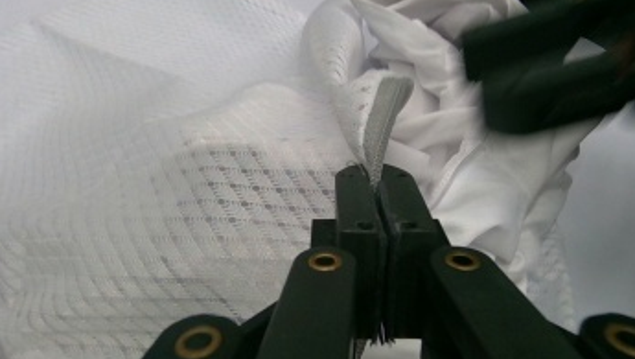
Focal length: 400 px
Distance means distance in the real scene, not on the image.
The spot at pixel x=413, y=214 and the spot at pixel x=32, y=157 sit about 20.9 centimeters from each other.
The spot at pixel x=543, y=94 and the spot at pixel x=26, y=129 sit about 24.7 centimeters from each other.
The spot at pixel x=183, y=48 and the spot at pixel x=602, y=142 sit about 29.6 centimeters from each other.
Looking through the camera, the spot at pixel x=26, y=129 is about 21.9 centimeters away.
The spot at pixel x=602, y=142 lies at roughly 26.7 centimeters from the camera.
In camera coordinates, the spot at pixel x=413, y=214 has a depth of 8.3 centimeters.
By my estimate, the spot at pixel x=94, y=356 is 13.9 centimeters from the camera.
